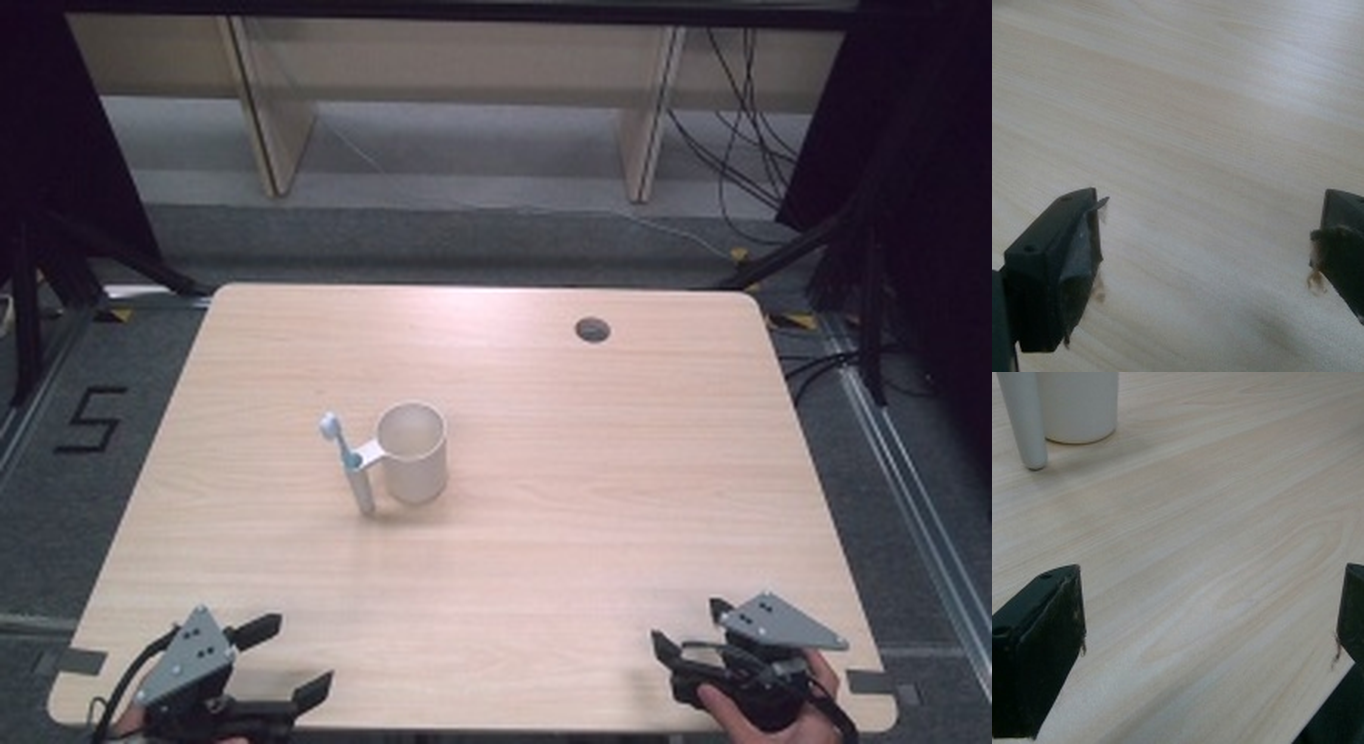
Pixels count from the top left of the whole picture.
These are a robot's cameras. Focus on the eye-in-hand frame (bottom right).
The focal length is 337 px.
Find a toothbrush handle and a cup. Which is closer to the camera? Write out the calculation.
Toothbrush handle: pixel (1023, 419), depth ≈ 20.1 cm
Cup: pixel (1077, 408), depth ≈ 23.8 cm
Comparison: 20.1 < 23.8
Closer: toothbrush handle
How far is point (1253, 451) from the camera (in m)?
0.300
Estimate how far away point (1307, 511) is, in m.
0.249
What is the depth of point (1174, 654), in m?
0.153
